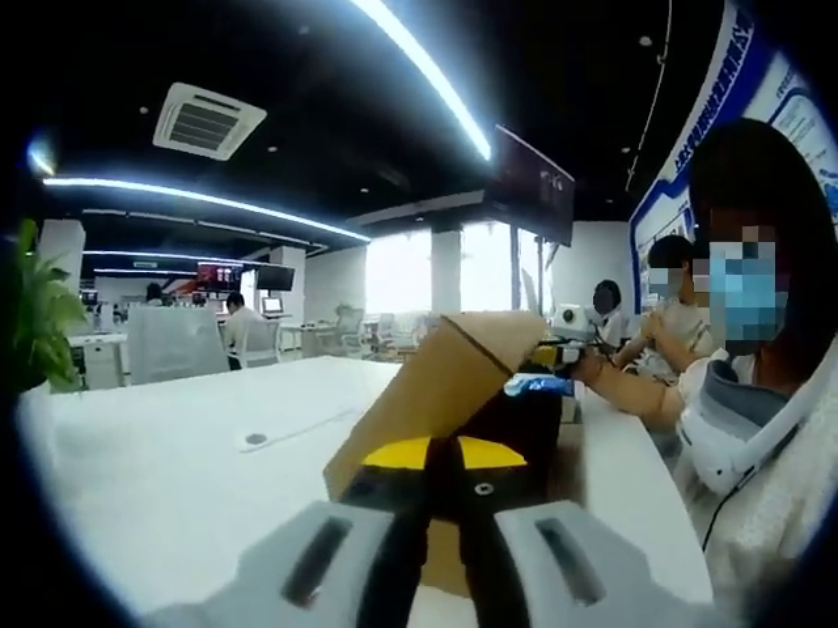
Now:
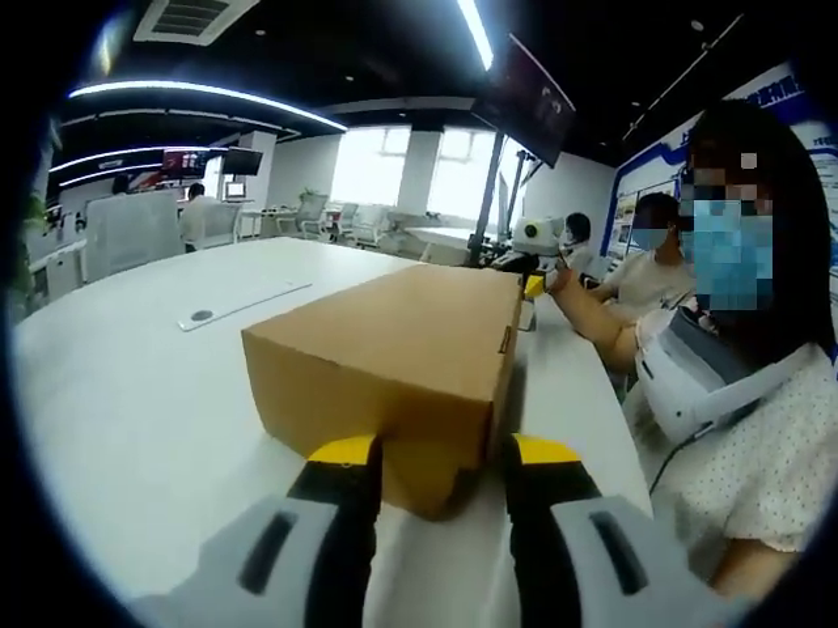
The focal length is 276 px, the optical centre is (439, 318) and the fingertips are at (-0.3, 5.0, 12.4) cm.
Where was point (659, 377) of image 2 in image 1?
[697, 442]
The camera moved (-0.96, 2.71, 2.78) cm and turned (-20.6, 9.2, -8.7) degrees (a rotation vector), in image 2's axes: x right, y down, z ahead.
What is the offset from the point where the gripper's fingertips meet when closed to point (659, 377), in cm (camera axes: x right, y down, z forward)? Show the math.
Same point in image 1: (697, 442)
Lens distortion: too large to triangulate
Depth ~ 21.8 cm
Right of the camera ~ 23.3 cm
Down from the camera ~ 6.3 cm
From the fingertips = (right, down, depth) - fingertips = (23.3, 6.3, 21.8) - (-0.3, 5.0, 12.4) = (23.6, 1.3, 9.4) cm
Between the fingers? no
